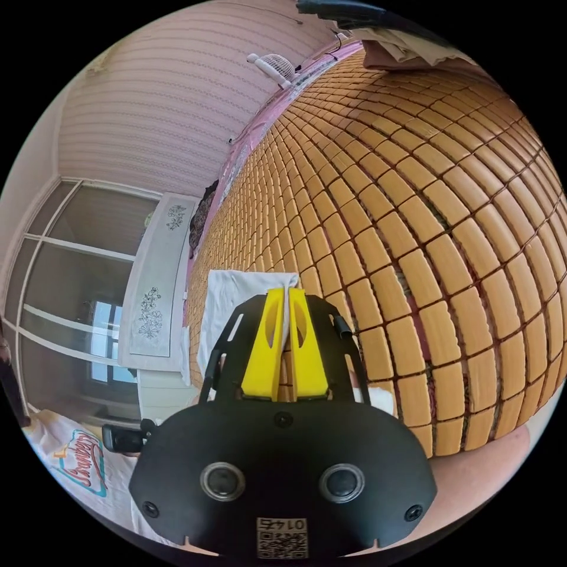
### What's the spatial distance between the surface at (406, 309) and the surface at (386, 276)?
3.0 cm.

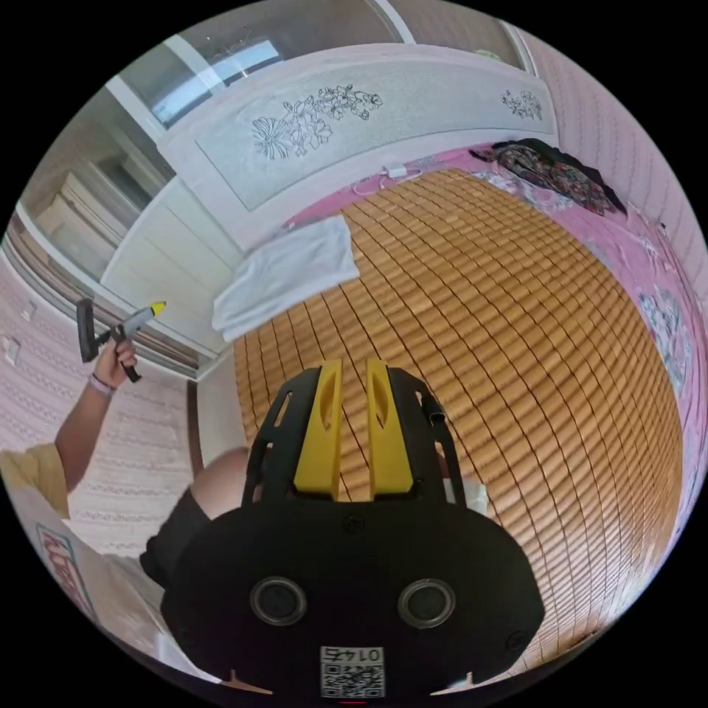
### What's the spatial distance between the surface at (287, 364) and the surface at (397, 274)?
27.2 cm.

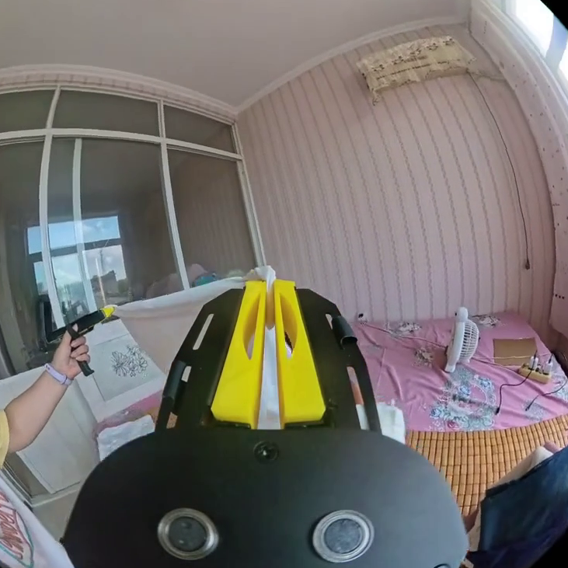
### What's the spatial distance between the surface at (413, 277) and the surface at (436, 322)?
38.5 cm.

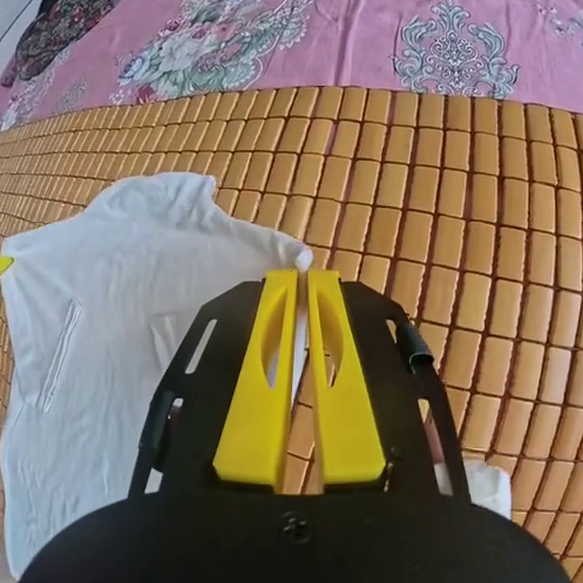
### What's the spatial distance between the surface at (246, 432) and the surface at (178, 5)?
68.4 cm.

